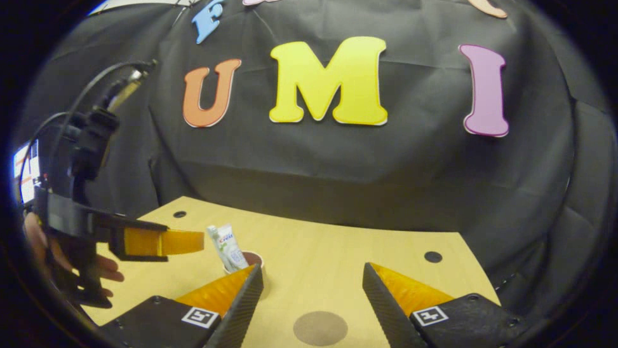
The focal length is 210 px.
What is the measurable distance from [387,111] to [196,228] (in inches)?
26.61

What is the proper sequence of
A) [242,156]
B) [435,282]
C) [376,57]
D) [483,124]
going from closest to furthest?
[435,282] → [483,124] → [376,57] → [242,156]

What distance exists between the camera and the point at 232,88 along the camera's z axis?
0.64m

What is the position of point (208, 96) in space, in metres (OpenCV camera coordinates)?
(-0.401, -0.349, 0.682)

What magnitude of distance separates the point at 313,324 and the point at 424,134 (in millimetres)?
551

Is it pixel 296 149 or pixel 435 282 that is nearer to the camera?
pixel 435 282

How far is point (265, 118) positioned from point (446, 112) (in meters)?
0.54

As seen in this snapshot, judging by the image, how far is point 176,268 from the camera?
354mm

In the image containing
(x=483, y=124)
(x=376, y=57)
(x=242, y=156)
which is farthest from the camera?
(x=242, y=156)

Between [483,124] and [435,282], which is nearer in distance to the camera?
[435,282]

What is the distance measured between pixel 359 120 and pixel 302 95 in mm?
199

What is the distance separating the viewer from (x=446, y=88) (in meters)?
0.41

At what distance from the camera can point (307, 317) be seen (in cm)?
27.6

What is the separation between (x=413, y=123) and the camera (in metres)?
0.48

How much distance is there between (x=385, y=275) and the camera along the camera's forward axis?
4.48 inches

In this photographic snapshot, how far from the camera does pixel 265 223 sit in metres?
0.60

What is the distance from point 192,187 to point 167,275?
1.617ft

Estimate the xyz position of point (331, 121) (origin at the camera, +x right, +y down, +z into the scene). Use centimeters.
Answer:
(6.5, -17.2, 56.3)

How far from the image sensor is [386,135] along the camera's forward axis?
20.15 inches

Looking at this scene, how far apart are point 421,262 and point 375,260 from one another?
12.4 cm

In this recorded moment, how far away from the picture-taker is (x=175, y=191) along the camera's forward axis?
2.646 ft

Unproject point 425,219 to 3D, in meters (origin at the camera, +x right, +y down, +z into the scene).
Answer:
(0.353, 0.154, 0.529)

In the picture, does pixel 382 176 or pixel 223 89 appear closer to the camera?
pixel 382 176
